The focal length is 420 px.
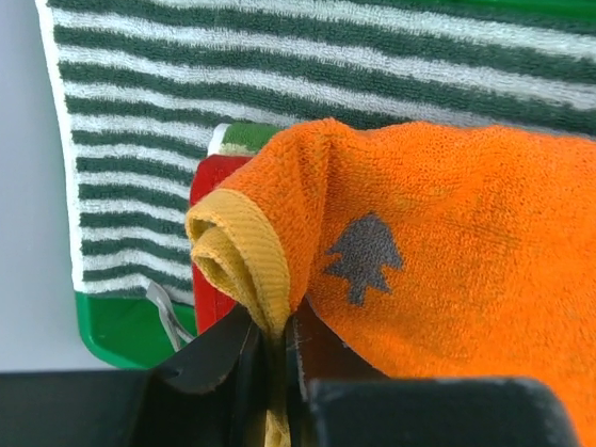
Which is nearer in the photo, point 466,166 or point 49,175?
point 466,166

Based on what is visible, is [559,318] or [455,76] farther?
[455,76]

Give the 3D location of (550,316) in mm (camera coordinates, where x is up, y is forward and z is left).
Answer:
(-29, 127, -78)

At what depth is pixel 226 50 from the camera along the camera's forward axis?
0.602 ft

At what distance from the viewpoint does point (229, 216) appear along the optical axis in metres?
0.106

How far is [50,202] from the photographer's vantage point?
23.4 centimetres

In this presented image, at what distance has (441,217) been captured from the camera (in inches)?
5.14

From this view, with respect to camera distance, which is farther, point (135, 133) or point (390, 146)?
point (135, 133)

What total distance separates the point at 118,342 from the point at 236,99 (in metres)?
0.184

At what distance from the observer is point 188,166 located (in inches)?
8.59

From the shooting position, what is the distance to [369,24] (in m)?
0.160

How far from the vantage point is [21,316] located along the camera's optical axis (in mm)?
236

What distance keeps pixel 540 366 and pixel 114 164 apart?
0.217 m

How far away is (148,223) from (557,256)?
20.1 centimetres

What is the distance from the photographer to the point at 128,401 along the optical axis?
0.032 meters

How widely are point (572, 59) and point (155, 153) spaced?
0.193 m

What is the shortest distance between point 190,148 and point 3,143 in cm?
8.9

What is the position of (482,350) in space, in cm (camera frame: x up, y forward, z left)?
(-4.1, 13.4, -6.0)

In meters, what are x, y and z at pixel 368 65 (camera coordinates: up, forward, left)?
(0.063, 0.164, -0.028)

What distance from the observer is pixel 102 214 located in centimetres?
23.5

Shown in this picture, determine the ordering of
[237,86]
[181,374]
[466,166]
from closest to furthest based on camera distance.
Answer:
[181,374] < [466,166] < [237,86]

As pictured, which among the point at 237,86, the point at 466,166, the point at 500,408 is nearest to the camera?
the point at 500,408

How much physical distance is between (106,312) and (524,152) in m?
0.261
